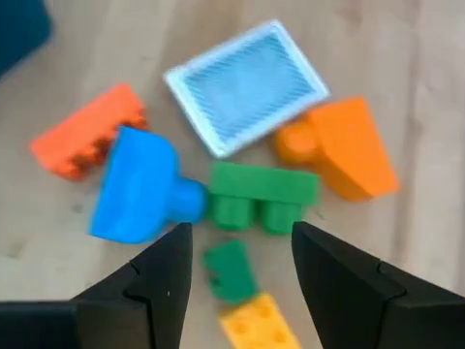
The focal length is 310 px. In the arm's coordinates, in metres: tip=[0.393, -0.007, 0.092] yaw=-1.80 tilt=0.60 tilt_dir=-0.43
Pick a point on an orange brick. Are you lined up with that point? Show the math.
Orange brick: at (87, 141)
Where the gripper would land if lowered straight down: (207, 242)
Error right in the picture ≈ -0.071 m
Error up in the picture ≈ 0.054 m
Picture right, in the arm's axes = (cos(yaw), sin(yaw)) = (cos(-1.80), sin(-1.80)) = (-0.227, -0.974)
Picture up, in the arm's axes = (-sin(yaw), cos(yaw)) = (0.974, -0.227)
Move = error right × picture right + error up × picture up = -0.071 × (-0.227, -0.974) + 0.054 × (0.974, -0.227) = (0.069, 0.057) m
Goal = tip + move = (0.393, -0.007) + (0.069, 0.057) = (0.462, 0.050) m
Length of the move = √(0.069² + 0.057²) = 0.089 m
Lined up (within 0.02 m)? 0.089 ≥ 0.02, so no
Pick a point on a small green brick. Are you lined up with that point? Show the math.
Small green brick: at (230, 271)
Where the gripper would land if lowered straight down: (207, 242)
Error right in the picture ≈ 0.008 m
Error up in the picture ≈ -0.017 m
Picture right, in the arm's axes = (cos(yaw), sin(yaw)) = (cos(-1.80), sin(-1.80)) = (-0.227, -0.974)
Picture up, in the arm's axes = (-sin(yaw), cos(yaw)) = (0.974, -0.227)
Move = error right × picture right + error up × picture up = 0.008 × (-0.227, -0.974) + (-0.017) × (0.974, -0.227) = (-0.018, -0.004) m
Goal = tip + move = (0.393, -0.007) + (-0.018, -0.004) = (0.375, -0.011) m
Length of the move = √((-0.018)² + (-0.004)²) = 0.018 m
Lined up (within 0.02 m)? 0.018 < 0.02, so yes
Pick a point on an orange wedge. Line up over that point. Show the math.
Orange wedge: at (344, 145)
Where the gripper would land if lowered straight down: (207, 242)
Error right in the picture ≈ 0.079 m
Error up in the picture ≈ 0.056 m
Picture right, in the arm's axes = (cos(yaw), sin(yaw)) = (cos(-1.80), sin(-1.80)) = (-0.227, -0.974)
Picture up, in the arm's axes = (-sin(yaw), cos(yaw)) = (0.974, -0.227)
Move = error right × picture right + error up × picture up = 0.079 × (-0.227, -0.974) + 0.056 × (0.974, -0.227) = (0.037, -0.090) m
Goal = tip + move = (0.393, -0.007) + (0.037, -0.090) = (0.430, -0.097) m
Length of the move = √(0.037² + (-0.090)²) = 0.097 m
Lined up to begin with (within 0.02 m)? 0.097 ≥ 0.02, so no
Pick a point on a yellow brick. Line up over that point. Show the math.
Yellow brick: at (262, 325)
Where the gripper would land if lowered straight down: (207, 242)
Error right in the picture ≈ 0.027 m
Error up in the picture ≈ -0.046 m
Picture right, in the arm's axes = (cos(yaw), sin(yaw)) = (cos(-1.80), sin(-1.80)) = (-0.227, -0.974)
Picture up, in the arm's axes = (-sin(yaw), cos(yaw)) = (0.974, -0.227)
Move = error right × picture right + error up × picture up = 0.027 × (-0.227, -0.974) + (-0.046) × (0.974, -0.227) = (-0.051, -0.016) m
Goal = tip + move = (0.393, -0.007) + (-0.051, -0.016) = (0.342, -0.023) m
Length of the move = √((-0.051)² + (-0.016)²) = 0.053 m
Lined up to begin with (within 0.02 m)? 0.053 ≥ 0.02, so no
